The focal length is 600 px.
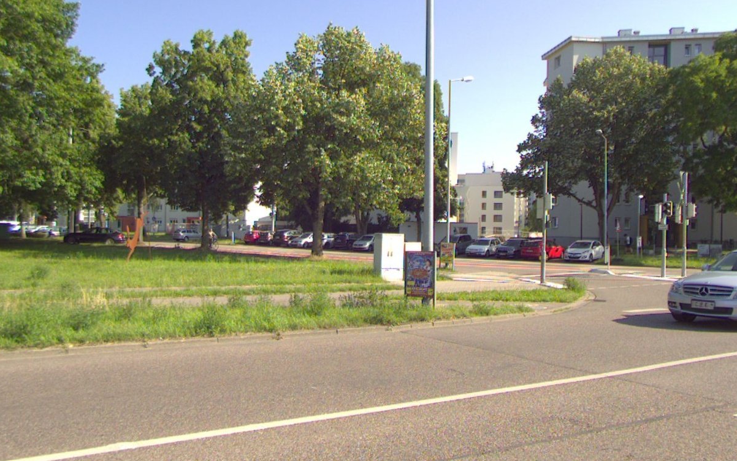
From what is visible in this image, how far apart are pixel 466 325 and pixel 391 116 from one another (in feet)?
67.8

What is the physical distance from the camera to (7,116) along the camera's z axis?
1252 inches

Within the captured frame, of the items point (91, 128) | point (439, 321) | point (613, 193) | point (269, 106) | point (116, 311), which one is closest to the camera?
point (116, 311)

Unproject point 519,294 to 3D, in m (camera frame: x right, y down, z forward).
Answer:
(3.72, 1.55, 15.42)

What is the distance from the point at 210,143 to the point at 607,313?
28.4m

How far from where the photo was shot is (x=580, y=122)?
56478 millimetres

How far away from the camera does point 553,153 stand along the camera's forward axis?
54.1 meters

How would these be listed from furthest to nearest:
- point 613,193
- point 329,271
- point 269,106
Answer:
point 613,193
point 269,106
point 329,271

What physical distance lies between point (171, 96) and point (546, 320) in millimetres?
30266

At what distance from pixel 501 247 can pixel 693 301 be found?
3546 centimetres

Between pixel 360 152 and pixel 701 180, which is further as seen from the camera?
pixel 701 180

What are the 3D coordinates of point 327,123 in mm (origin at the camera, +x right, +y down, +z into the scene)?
(-2068, -5124, 29876)

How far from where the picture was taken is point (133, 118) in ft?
125

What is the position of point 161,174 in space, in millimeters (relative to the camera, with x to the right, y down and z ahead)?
(-12948, -3338, 36819)

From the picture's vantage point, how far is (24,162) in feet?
111

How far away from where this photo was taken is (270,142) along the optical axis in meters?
30.4

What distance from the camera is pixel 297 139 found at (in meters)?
30.5

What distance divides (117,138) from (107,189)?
231 inches

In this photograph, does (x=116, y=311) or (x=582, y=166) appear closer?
(x=116, y=311)

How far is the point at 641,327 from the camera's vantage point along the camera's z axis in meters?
10.4

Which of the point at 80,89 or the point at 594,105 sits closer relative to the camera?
the point at 80,89

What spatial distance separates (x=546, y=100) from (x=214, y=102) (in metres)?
33.0

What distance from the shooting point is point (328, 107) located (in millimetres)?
27019
